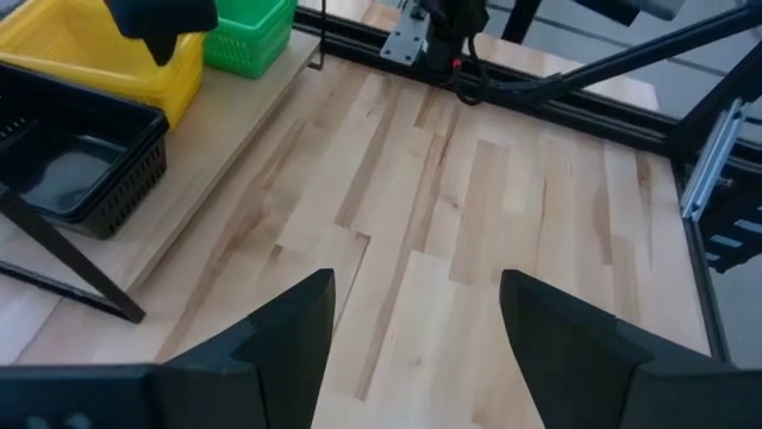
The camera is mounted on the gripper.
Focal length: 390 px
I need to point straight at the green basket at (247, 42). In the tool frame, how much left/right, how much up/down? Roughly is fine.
In the end effector's frame, pointing the fingers straight at the green basket at (247, 42) calls for a shift of 16 cm left and 9 cm up.
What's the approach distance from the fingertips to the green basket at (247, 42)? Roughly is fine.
The forward offset of the green basket at (247, 42) from the gripper's fingertips along the tool axis is 37 cm.
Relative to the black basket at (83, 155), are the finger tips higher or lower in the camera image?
In the camera image, the finger tips appear lower than the black basket at (83, 155).
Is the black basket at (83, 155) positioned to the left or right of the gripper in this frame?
In the photo, the black basket at (83, 155) is found to the left of the gripper.
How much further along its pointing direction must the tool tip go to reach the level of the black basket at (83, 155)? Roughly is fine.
The forward offset of the black basket at (83, 155) from the gripper's fingertips along the tool axis is 26 cm.
